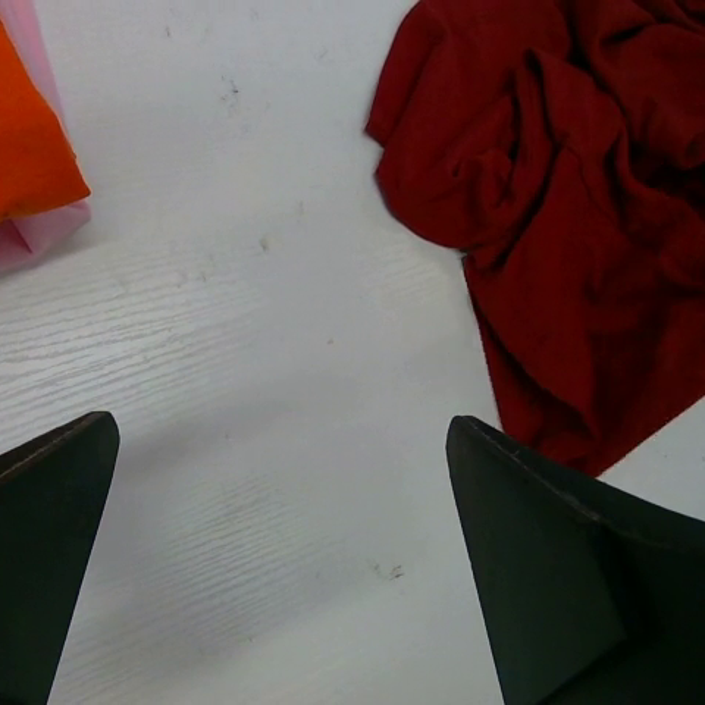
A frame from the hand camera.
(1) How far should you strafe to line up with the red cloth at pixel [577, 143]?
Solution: 0.162 meters to the right
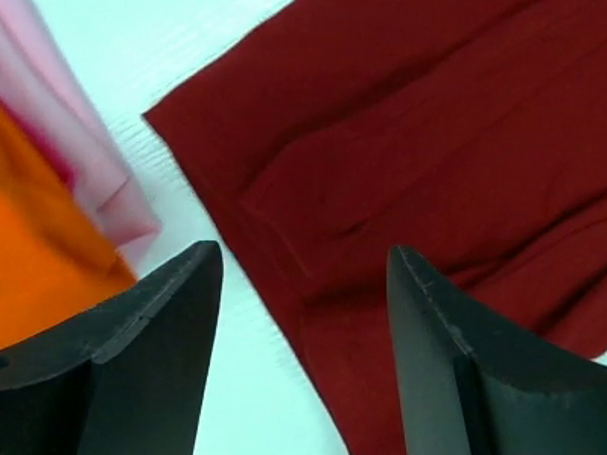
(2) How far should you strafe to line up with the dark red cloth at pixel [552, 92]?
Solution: 0.110 meters to the right
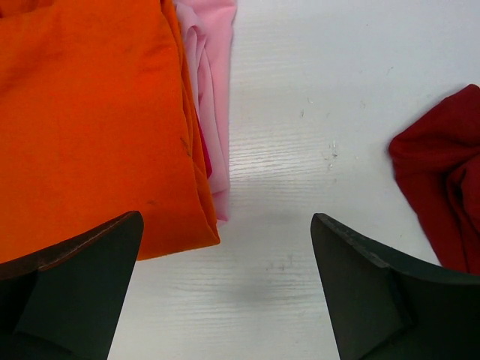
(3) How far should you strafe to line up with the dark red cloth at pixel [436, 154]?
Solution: 0.160 meters to the right
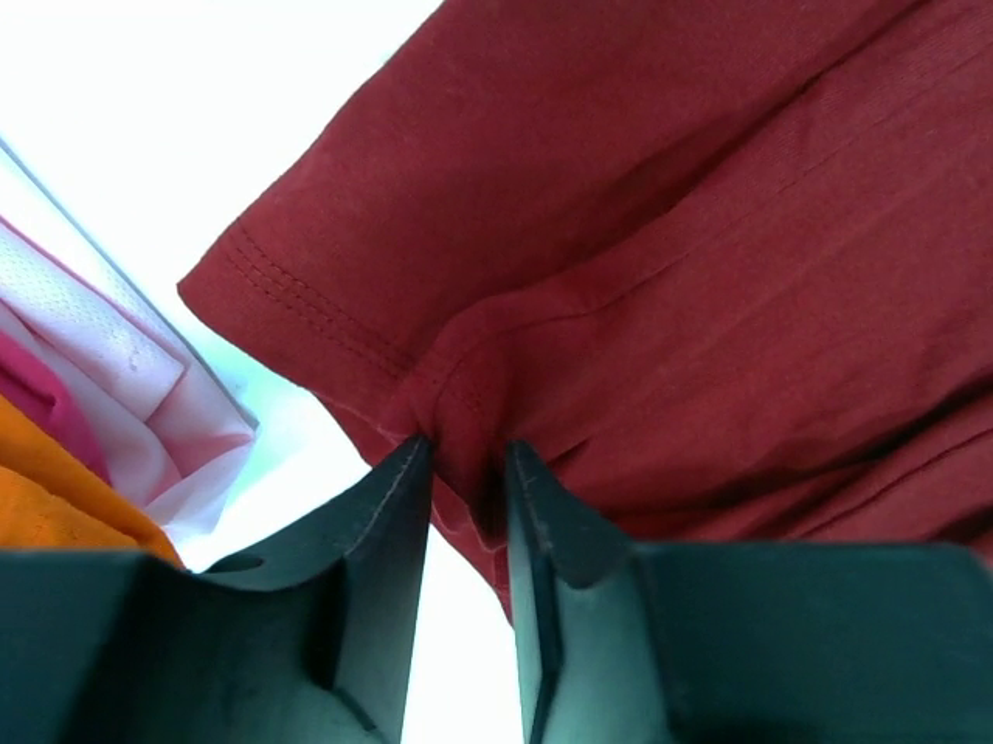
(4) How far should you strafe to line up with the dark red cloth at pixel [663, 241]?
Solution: 0.047 meters to the right
